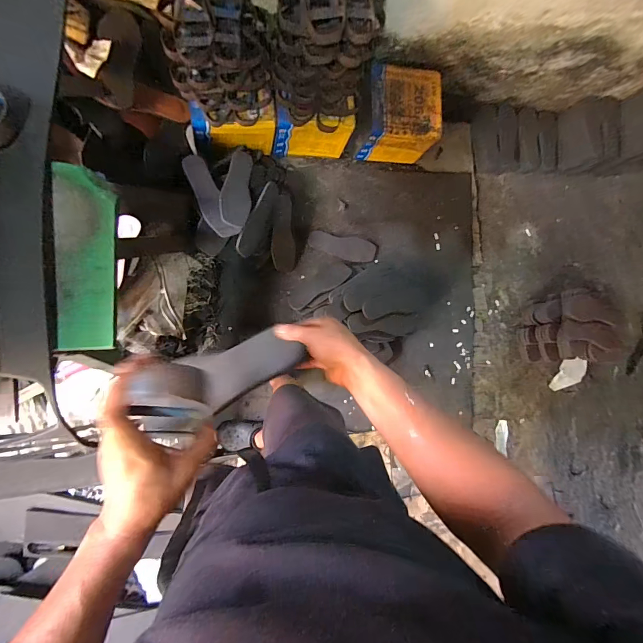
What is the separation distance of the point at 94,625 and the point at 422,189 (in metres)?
1.497

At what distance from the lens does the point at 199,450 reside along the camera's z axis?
0.349 metres

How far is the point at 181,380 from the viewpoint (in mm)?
331

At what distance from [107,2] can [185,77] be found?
25.6 centimetres

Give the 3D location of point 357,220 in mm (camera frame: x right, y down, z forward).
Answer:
(145, -405, 1400)

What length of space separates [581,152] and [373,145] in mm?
1036

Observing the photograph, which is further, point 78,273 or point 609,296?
point 609,296

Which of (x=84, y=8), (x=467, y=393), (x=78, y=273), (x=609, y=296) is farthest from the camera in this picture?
(x=609, y=296)

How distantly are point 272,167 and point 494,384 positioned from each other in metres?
1.218

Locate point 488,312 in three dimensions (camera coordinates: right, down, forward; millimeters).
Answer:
(702, -37, 1475)

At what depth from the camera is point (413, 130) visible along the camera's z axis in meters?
1.196

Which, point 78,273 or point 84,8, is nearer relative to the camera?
point 78,273

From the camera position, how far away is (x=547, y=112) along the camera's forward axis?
146.6 centimetres

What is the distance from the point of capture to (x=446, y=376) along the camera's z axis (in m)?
1.405

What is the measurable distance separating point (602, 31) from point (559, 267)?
3.015 feet

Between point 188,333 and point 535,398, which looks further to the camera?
point 535,398

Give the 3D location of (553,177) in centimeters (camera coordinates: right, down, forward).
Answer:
(110.5, -68.6, 167.5)

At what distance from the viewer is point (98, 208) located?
18.33 inches

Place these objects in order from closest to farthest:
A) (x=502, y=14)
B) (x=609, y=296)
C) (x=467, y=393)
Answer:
(x=502, y=14) < (x=467, y=393) < (x=609, y=296)

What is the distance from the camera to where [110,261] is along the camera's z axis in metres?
0.471

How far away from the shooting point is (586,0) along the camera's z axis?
3.234ft

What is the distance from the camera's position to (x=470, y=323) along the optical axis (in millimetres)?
1466

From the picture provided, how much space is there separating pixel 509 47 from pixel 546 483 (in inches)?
63.09
